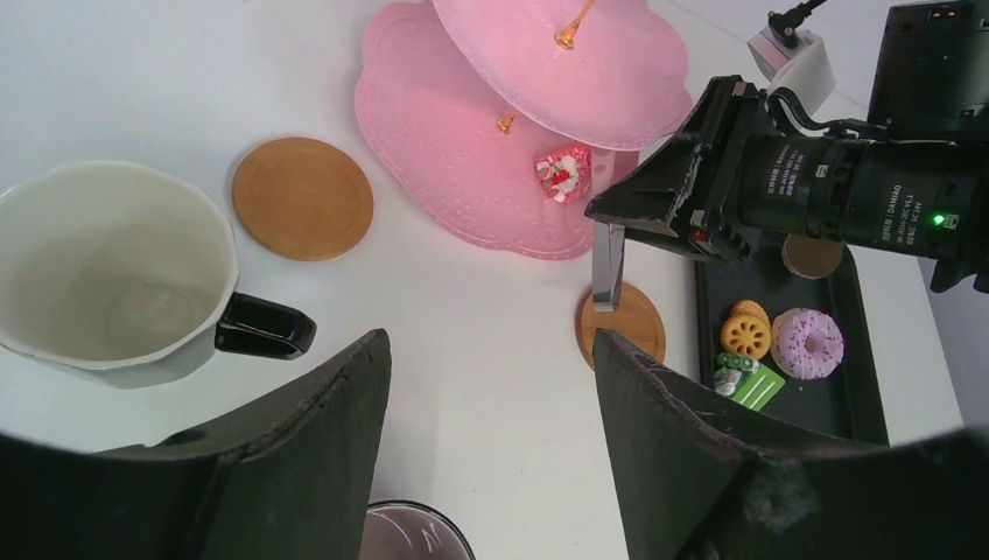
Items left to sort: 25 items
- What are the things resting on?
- They are on a plain white tabletop.
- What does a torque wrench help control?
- How tightly a bolt is turned
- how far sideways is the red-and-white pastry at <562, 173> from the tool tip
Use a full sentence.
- Laterally, the red-and-white pastry at <562, 173> lies away from the gripper tips by 5.9 centimetres right.
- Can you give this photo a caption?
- A robot arm reaches over a table set with a tiered stand, round coasters and a tray of toy-like treats.
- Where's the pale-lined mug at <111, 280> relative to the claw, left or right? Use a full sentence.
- Relative to the gripper, the pale-lined mug at <111, 280> is on the left.
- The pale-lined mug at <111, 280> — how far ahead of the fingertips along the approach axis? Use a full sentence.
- The fingertips would come level with the pale-lined mug at <111, 280> after a forward move of 8.3 centimetres.
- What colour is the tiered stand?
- Pink
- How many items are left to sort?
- There are 25 items left to sort.
